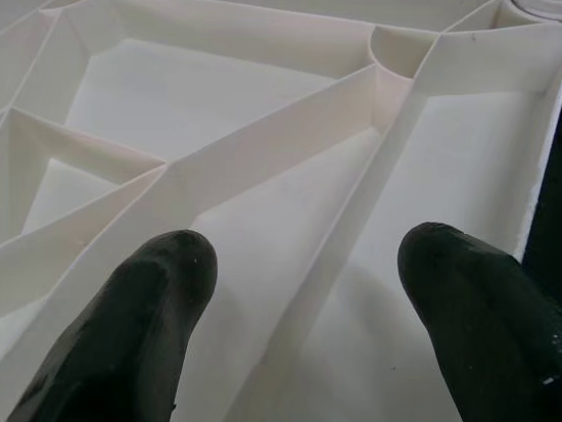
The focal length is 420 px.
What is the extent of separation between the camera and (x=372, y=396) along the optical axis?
11.4 cm

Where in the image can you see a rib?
(289,310)

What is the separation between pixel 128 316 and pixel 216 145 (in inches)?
4.03

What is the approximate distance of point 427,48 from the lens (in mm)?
178

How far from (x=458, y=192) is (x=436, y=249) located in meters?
0.08

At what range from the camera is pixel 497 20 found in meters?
0.19

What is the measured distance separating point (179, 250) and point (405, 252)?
0.173 ft

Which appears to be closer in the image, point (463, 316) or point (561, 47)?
point (463, 316)

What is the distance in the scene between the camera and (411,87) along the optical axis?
0.17 metres

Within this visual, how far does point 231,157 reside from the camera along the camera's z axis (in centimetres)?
16.2

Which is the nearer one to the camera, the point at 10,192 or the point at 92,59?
the point at 10,192

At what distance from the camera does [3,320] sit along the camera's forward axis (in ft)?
0.48

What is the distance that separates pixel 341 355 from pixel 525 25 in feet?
0.49

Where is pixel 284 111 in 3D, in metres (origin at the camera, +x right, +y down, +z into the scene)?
(0.001, -0.040, 0.164)

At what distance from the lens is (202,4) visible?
219 mm

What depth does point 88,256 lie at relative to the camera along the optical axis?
127mm

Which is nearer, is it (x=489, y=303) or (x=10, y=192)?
(x=489, y=303)

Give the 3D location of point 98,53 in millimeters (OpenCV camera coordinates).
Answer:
(-112, -97, 247)
